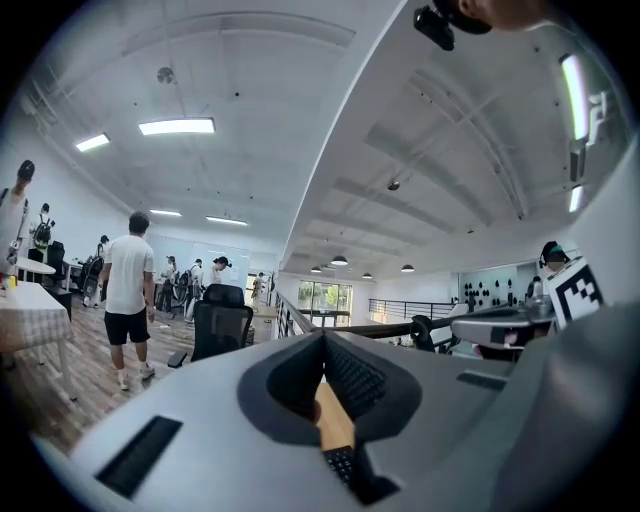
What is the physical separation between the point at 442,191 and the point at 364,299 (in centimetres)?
616.5

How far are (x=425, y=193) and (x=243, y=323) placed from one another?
433.2 cm

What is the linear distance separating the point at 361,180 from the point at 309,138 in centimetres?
146.5

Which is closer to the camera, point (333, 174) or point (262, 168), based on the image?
point (333, 174)

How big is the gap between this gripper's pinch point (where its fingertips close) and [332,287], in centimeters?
804.7

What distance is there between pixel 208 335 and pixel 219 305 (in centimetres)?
26.9

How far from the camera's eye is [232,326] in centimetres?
111.6

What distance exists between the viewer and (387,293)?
7.110 meters

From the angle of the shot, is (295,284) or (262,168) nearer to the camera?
(262,168)

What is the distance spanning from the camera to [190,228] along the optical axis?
4325 millimetres

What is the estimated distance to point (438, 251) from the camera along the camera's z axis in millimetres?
5186

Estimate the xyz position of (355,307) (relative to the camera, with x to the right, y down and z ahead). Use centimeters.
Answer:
(184.6, 263.6, 749.5)

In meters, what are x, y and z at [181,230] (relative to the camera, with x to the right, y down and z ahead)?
(-4.899, -0.938, 4.185)

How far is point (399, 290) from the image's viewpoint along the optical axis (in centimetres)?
664.1

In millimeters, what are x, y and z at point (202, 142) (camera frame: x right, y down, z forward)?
(-2308, -2256, 2077)

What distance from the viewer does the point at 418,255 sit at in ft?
19.580

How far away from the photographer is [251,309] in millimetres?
1262

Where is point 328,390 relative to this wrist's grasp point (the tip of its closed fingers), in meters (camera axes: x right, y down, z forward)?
(0.031, 0.561, 0.447)

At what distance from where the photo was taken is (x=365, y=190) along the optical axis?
135.62 inches

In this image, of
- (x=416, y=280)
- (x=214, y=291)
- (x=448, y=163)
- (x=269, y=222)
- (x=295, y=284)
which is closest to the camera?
(x=214, y=291)

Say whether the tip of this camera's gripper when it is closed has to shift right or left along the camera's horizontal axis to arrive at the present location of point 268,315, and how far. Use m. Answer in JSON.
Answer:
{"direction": "left", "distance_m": 0.774}

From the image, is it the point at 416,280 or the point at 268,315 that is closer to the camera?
the point at 268,315

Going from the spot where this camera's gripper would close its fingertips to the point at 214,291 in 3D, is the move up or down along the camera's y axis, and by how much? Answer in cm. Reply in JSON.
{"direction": "down", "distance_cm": 23.7}

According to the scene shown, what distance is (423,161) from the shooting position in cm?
214.5

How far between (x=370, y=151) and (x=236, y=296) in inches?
117.87

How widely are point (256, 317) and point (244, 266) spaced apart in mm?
3226

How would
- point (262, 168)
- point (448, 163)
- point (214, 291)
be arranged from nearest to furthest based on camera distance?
point (214, 291) → point (448, 163) → point (262, 168)
